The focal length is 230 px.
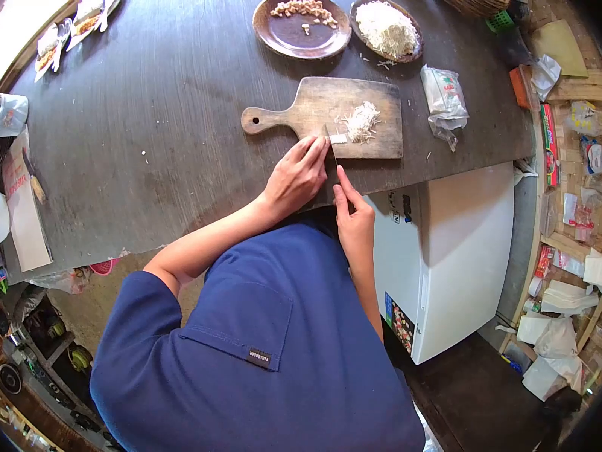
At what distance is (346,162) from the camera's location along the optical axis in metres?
0.439

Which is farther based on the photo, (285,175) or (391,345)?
(391,345)

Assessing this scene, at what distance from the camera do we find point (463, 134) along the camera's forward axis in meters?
0.452

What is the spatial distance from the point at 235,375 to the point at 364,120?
44.4cm

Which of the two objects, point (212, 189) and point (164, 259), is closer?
point (164, 259)

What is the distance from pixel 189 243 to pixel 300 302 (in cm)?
21.4

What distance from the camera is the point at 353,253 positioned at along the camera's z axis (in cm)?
37.6

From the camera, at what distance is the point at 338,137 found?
1.352 ft

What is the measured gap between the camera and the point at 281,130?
407 millimetres

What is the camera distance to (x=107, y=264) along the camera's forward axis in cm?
113.9

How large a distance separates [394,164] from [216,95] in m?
0.388

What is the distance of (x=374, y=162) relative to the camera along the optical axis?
0.445 metres

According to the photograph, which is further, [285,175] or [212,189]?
[212,189]

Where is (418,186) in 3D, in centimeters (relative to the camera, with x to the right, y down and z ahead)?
(36.1, -11.6, 63.5)

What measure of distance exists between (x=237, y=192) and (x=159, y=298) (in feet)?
0.798

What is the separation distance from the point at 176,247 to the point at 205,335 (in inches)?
8.52

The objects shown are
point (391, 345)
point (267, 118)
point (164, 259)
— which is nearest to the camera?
point (164, 259)

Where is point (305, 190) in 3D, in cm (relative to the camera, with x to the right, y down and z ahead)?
(0.7, -5.9, 38.6)

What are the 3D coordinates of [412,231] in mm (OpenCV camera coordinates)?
(378, 19, 721)

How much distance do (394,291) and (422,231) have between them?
40.7cm

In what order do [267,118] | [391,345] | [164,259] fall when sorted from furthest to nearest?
[391,345] > [267,118] > [164,259]

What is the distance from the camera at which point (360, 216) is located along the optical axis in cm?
37.4

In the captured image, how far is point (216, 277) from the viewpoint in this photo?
0.336m
